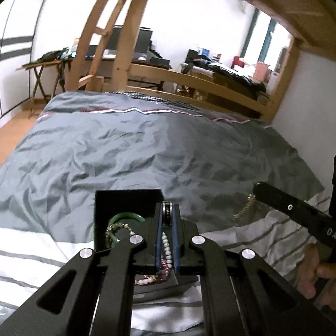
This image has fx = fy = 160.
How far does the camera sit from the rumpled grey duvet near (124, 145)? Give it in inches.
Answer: It's 16.8 in away.
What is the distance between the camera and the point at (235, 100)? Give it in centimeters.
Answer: It's 95.4 cm away.
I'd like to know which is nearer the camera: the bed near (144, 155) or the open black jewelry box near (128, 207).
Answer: That would be the open black jewelry box.
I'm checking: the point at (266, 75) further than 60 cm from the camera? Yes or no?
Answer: yes
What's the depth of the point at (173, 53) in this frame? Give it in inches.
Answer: The point at (173, 53) sits about 65.9 in away.
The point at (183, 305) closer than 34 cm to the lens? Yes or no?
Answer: yes
